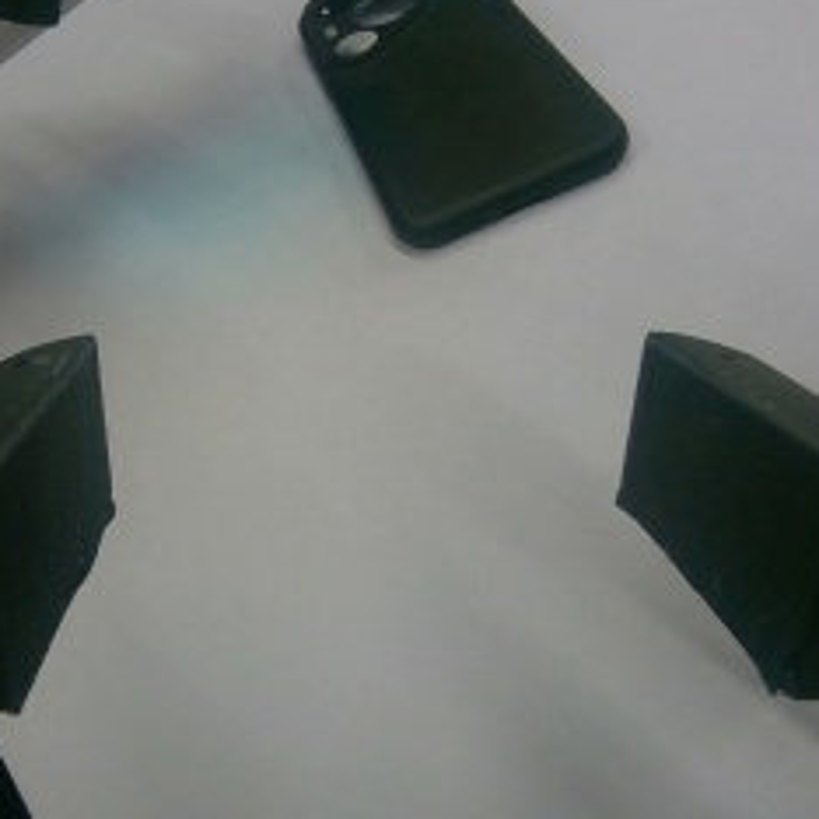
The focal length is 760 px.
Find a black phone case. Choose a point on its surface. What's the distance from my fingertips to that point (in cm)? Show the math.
Where the fingertips would meet: at (373, 443), depth: about 11.2 cm
Black phone case: at (481, 127), depth: about 25.2 cm
Ahead = object depth - fingertip depth = 25.2 - 11.2 = 14.0 cm
Right of the fingertips: about 4.7 cm
Down from the fingertips: about -9.6 cm
Total distance = sqrt(ahead^2 + right^2 + down^2) = sqrt(14.0^2 + 4.7^2 + (-9.6)^2) = 17.6 cm
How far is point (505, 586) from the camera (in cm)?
17.5
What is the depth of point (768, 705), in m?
0.144
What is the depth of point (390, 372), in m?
0.221
